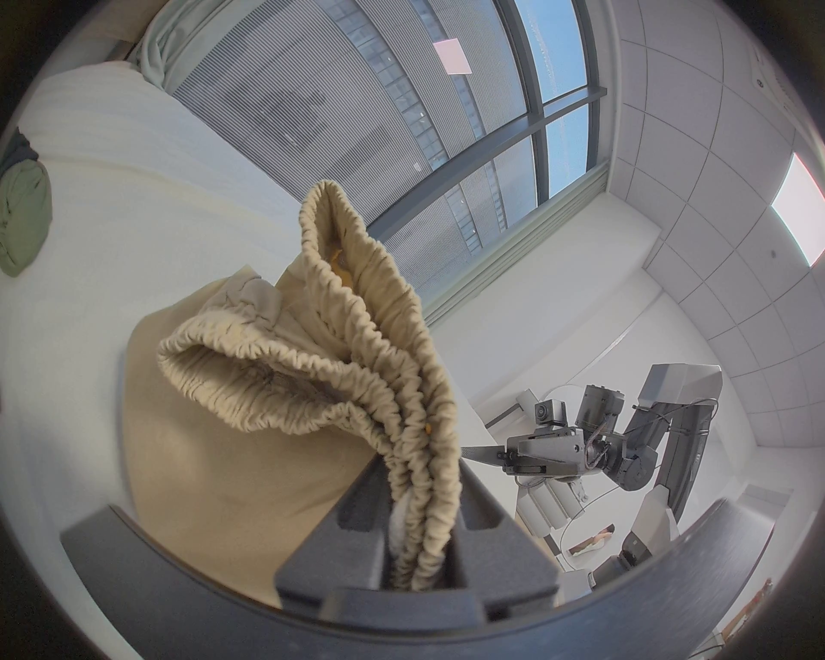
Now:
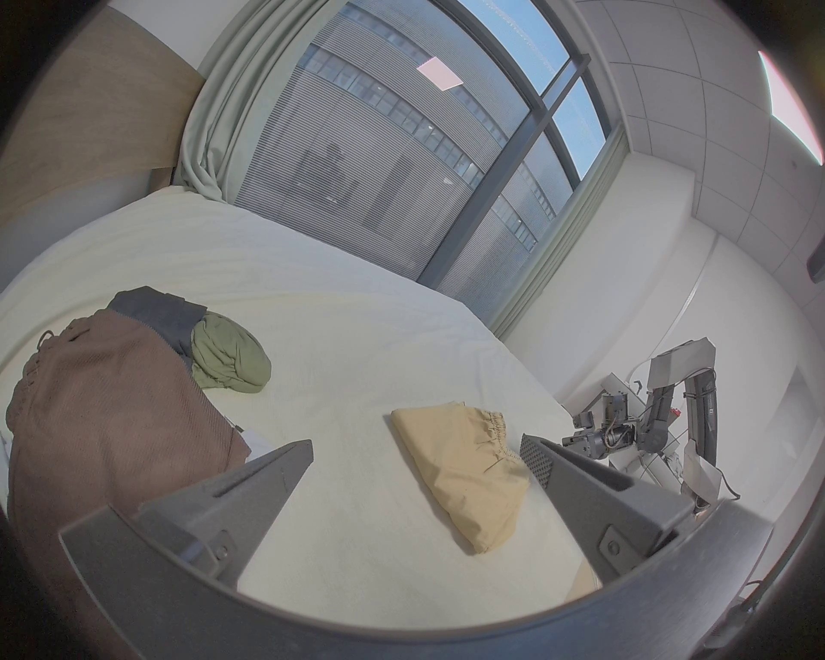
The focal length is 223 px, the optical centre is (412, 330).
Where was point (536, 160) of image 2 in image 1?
[510, 170]
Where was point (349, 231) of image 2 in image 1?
[282, 166]
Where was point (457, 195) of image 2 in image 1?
[416, 168]
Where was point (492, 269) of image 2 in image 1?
[430, 259]
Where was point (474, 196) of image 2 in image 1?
[434, 175]
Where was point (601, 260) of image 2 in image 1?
[540, 281]
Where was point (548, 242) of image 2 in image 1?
[494, 248]
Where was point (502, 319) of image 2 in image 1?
[428, 315]
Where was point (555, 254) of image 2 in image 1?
[497, 263]
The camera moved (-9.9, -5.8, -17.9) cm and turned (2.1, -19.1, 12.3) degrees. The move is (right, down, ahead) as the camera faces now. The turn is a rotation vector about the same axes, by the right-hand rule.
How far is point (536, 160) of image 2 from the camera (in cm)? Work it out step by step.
In image 1: (510, 170)
Lens distortion: too large to triangulate
Estimated depth ≈ 131.4 cm
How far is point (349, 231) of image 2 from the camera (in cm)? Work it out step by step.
In image 1: (282, 166)
Lens distortion: too large to triangulate
Estimated depth ≈ 121.2 cm
